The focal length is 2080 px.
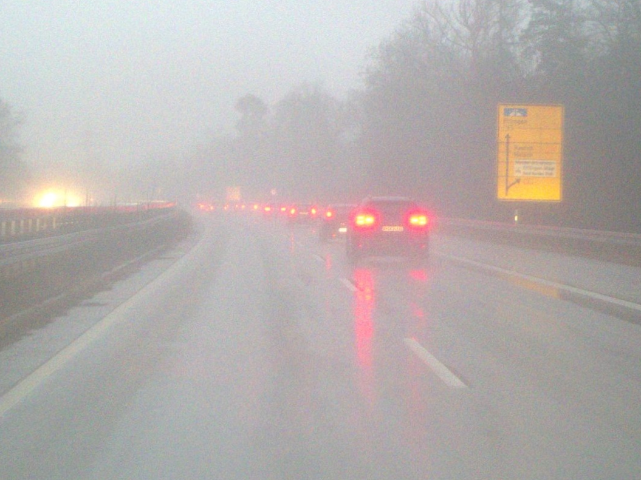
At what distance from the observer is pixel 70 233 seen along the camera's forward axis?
41.3 meters

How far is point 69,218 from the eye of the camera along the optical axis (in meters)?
41.0

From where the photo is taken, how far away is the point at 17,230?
32733 millimetres

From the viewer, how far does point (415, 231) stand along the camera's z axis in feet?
158

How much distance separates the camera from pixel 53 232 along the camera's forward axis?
3816cm

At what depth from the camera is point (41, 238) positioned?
3611 cm

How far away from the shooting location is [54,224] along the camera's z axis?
125 feet
